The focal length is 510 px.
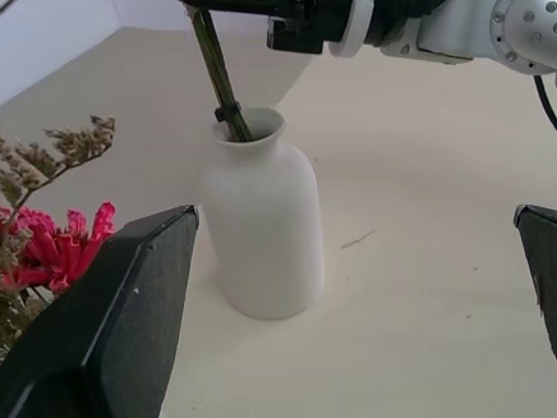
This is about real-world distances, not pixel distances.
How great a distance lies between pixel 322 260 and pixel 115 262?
311 millimetres

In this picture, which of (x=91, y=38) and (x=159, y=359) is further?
(x=91, y=38)

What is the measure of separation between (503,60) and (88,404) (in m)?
0.288

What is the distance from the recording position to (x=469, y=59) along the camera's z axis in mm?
299

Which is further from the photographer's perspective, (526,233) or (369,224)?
(369,224)

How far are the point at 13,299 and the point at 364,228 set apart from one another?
0.323 meters

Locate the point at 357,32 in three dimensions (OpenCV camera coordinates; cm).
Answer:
(4.4, -10.0, 27.7)

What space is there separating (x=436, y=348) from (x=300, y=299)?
0.319 feet

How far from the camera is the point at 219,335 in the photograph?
0.364 m

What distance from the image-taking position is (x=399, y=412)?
299mm

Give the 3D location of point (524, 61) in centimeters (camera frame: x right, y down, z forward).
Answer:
(14.1, -8.5, 27.6)

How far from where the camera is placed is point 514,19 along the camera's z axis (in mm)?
263

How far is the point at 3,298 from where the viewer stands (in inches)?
5.34

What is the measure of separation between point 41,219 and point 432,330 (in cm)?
27.0

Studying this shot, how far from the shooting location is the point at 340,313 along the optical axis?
36.3 centimetres

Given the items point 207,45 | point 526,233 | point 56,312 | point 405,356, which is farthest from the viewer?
point 405,356

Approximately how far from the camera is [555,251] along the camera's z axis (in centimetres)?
8.5

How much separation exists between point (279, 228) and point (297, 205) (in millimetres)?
18

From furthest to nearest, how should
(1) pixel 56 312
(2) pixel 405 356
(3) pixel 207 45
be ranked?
(2) pixel 405 356 > (3) pixel 207 45 > (1) pixel 56 312

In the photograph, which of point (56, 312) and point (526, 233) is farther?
point (526, 233)

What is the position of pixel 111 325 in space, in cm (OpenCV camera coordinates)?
(-2.1, 1.4, 6.4)

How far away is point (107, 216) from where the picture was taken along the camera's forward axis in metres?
0.159

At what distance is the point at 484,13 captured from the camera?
27.5 centimetres
